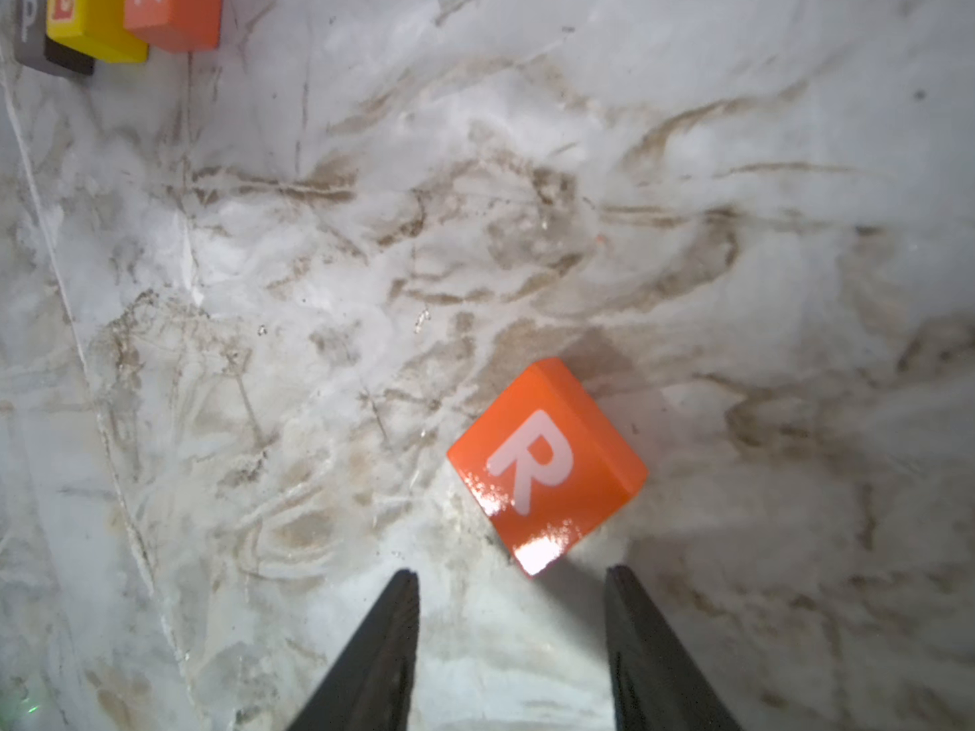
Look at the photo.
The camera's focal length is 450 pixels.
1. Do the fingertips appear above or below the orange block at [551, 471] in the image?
Below.
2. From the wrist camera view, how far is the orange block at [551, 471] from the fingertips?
Approximately 28 mm.
